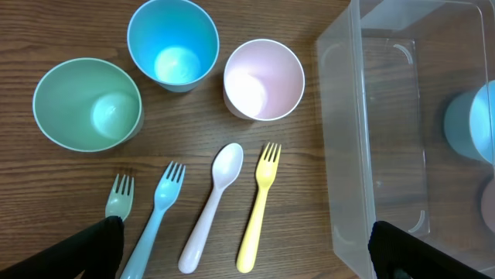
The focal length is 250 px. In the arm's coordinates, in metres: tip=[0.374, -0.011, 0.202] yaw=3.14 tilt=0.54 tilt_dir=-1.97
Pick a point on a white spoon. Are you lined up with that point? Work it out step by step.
White spoon: pixel (227, 163)
Where the gripper would land: (208, 174)
Gap right in the picture ≈ 0.022 m
Gap up in the picture ≈ 0.013 m
Picture right, in the arm's axes = (cos(yaw), sin(yaw)) = (cos(3.14), sin(3.14)) = (-1.000, 0.002)
Picture up, in the arm's axes = (-sin(yaw), cos(yaw)) = (-0.002, -1.000)
Move = gap right · picture right + gap up · picture up = 0.022 · (-1.000, 0.002) + 0.013 · (-0.002, -1.000) = (-0.022, -0.013) m
Goal = tip + move = (0.374, -0.011) + (-0.022, -0.013) = (0.352, -0.024) m
Distance to move = √((-0.022)² + (-0.013)²) = 0.026 m
Lined up (within 0.02 m)? 0.026 ≥ 0.02, so no
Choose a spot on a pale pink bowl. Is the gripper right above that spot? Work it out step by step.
Pale pink bowl: pixel (264, 74)
Where the gripper would land: (208, 174)
Gap right in the picture ≈ 0.061 m
Gap up in the picture ≈ 0.116 m
Picture right, in the arm's axes = (cos(yaw), sin(yaw)) = (cos(3.14), sin(3.14)) = (-1.000, 0.002)
Picture up, in the arm's axes = (-sin(yaw), cos(yaw)) = (-0.002, -1.000)
Move = gap right · picture right + gap up · picture up = 0.061 · (-1.000, 0.002) + 0.116 · (-0.002, -1.000) = (-0.061, -0.116) m
Goal = tip + move = (0.374, -0.011) + (-0.061, -0.116) = (0.313, -0.127) m
Distance to move = √((-0.061)² + (-0.116)²) = 0.131 m
Lined up (within 0.02 m)? 0.131 ≥ 0.02, so no
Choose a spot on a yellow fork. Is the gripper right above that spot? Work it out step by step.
Yellow fork: pixel (271, 156)
Where the gripper would land: (208, 174)
Gap right in the picture ≈ 0.078 m
Gap up in the picture ≈ 0.022 m
Picture right, in the arm's axes = (cos(yaw), sin(yaw)) = (cos(3.14), sin(3.14)) = (-1.000, 0.002)
Picture up, in the arm's axes = (-sin(yaw), cos(yaw)) = (-0.002, -1.000)
Move = gap right · picture right + gap up · picture up = 0.078 · (-1.000, 0.002) + 0.022 · (-0.002, -1.000) = (-0.078, -0.022) m
Goal = tip + move = (0.374, -0.011) + (-0.078, -0.022) = (0.296, -0.033) m
Distance to move = √((-0.078)² + (-0.022)²) = 0.081 m
Lined up (within 0.02 m)? 0.081 ≥ 0.02, so no
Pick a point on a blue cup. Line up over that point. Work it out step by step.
Blue cup: pixel (172, 34)
Where the gripper would land: (208, 174)
Gap right in the picture ≈ -0.041 m
Gap up in the picture ≈ 0.152 m
Picture right, in the arm's axes = (cos(yaw), sin(yaw)) = (cos(3.14), sin(3.14)) = (-1.000, 0.002)
Picture up, in the arm's axes = (-sin(yaw), cos(yaw)) = (-0.002, -1.000)
Move = gap right · picture right + gap up · picture up = -0.041 · (-1.000, 0.002) + 0.152 · (-0.002, -1.000) = (0.041, -0.152) m
Goal = tip + move = (0.374, -0.011) + (0.041, -0.152) = (0.415, -0.163) m
Distance to move = √(0.041² + (-0.152)²) = 0.157 m
Lined up before moving (within 0.02 m)? 0.157 ≥ 0.02, so no
